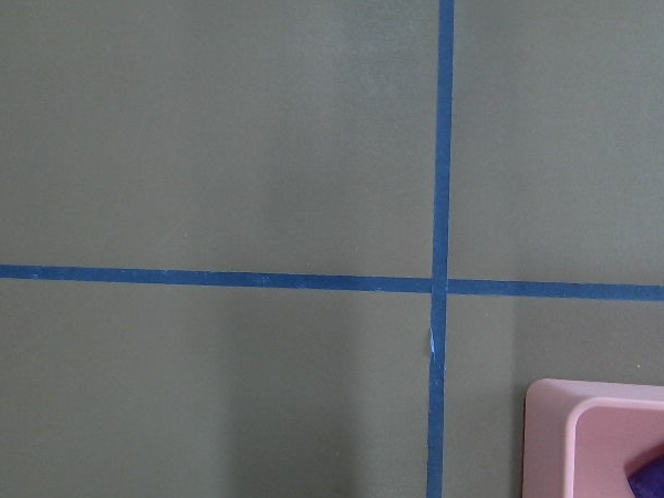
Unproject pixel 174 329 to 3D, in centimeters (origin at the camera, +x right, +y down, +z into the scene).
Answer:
(-11.2, 5.7, 36.3)

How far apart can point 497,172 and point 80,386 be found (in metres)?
0.330

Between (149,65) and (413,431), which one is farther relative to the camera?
(149,65)

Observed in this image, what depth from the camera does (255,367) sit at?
35.5 centimetres

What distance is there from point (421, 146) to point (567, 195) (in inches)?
4.02

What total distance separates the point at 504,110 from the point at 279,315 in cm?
20.9

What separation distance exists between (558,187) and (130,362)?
1.049ft

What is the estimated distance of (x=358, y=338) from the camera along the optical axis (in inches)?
13.73

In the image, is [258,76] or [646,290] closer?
[646,290]

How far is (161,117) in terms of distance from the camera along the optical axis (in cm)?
37.4

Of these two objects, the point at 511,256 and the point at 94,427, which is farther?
the point at 94,427

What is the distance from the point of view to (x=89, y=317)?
37.0 centimetres

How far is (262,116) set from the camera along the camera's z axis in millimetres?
366

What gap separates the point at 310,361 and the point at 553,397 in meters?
0.155

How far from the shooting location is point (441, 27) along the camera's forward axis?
357 mm

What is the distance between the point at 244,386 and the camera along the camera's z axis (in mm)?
355

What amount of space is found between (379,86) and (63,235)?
0.829ft

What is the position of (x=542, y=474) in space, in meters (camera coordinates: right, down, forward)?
(0.117, 0.125, 0.282)

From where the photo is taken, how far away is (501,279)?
1.120 ft

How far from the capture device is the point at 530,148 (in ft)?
1.131

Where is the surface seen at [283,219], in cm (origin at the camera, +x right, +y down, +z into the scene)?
(-3.4, -2.1, 36.0)
